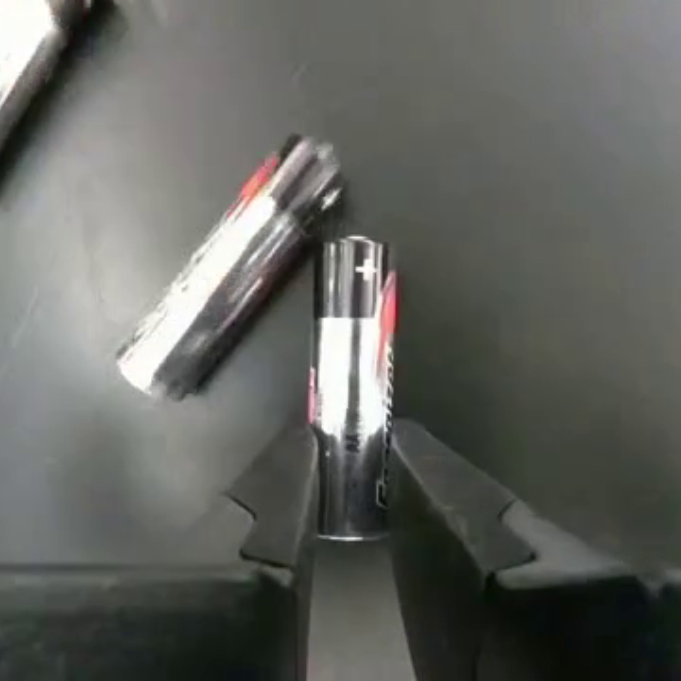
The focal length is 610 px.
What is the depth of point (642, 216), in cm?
12.6
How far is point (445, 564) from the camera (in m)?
0.070
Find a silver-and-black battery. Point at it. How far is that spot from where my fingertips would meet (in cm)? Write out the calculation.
Where the fingertips would meet: at (350, 454), depth ≈ 11.0 cm
Silver-and-black battery: at (356, 275), depth ≈ 10.1 cm
Forward = object depth - fingertip depth = 10.1 - 11.0 = -0.9 cm
Right of the fingertips ≈ 0.0 cm
Down from the fingertips ≈ -3.1 cm
Distance = √(forward² + right² + down²) = √((-0.9)² + 0.0² + (-3.1)²) = 3.2 cm
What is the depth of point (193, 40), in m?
0.130
